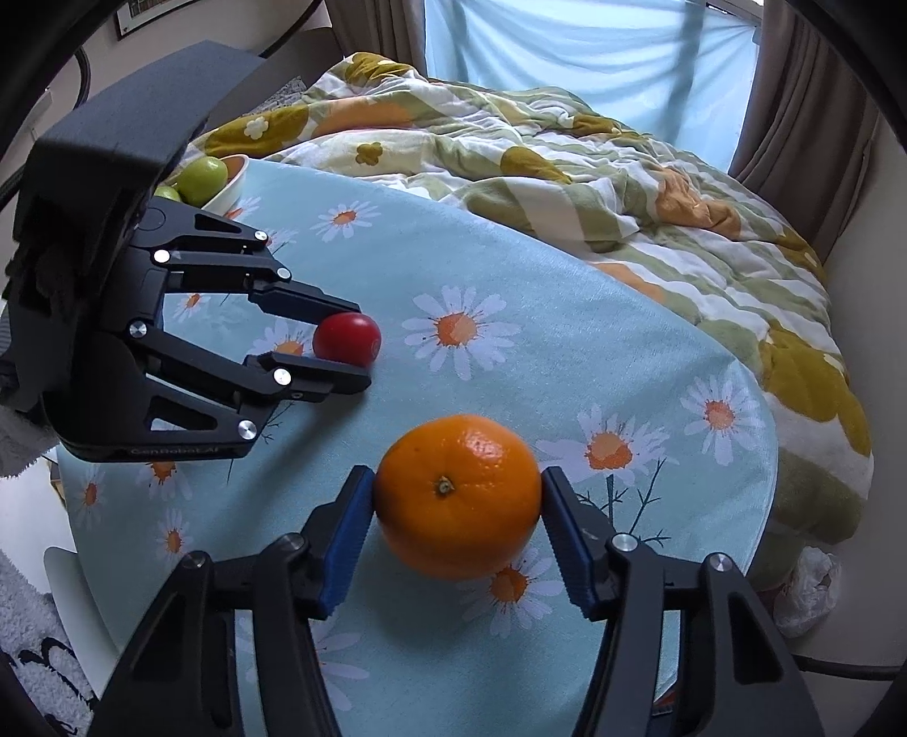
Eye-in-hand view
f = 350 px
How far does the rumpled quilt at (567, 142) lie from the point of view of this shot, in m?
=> It's about 0.710 meters away.
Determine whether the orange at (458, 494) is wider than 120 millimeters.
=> nope
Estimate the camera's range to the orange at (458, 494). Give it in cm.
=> 10.0 centimeters.
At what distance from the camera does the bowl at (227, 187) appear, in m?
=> Looks like 0.244 meters.
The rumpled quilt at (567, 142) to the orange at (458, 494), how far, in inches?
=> Around 37.4 inches, point to point.
